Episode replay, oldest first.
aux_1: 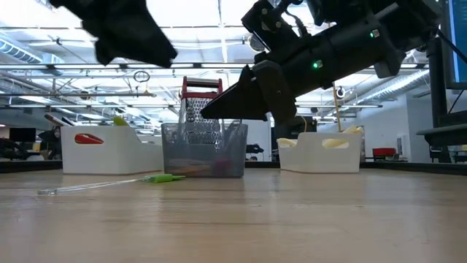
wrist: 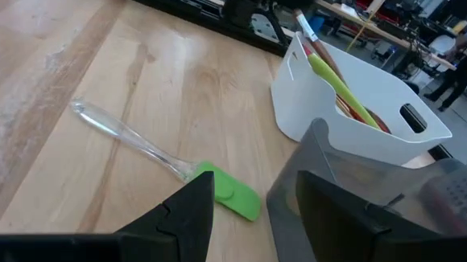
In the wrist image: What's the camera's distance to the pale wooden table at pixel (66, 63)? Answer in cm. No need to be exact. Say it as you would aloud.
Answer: Twenty-four centimetres
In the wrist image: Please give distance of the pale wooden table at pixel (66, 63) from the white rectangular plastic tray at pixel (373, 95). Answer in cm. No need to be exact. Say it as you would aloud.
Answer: Thirty-nine centimetres
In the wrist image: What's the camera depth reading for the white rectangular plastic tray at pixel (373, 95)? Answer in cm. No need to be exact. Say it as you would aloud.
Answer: Thirty-eight centimetres
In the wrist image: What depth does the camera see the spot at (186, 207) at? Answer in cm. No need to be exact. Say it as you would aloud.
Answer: Seven centimetres
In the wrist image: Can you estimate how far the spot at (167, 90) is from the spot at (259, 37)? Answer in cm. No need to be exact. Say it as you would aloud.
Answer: Twenty-five centimetres
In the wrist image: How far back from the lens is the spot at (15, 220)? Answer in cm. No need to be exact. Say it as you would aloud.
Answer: Fourteen centimetres
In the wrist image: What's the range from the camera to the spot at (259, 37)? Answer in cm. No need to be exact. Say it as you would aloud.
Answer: Forty-six centimetres
